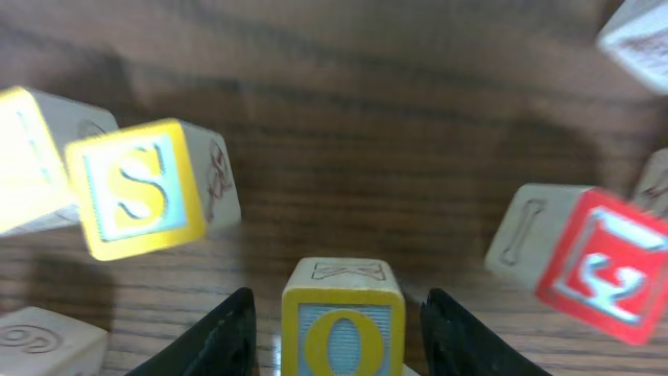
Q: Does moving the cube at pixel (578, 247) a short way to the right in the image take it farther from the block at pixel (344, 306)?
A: yes
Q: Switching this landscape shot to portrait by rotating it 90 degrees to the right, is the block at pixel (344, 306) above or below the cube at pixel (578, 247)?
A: above
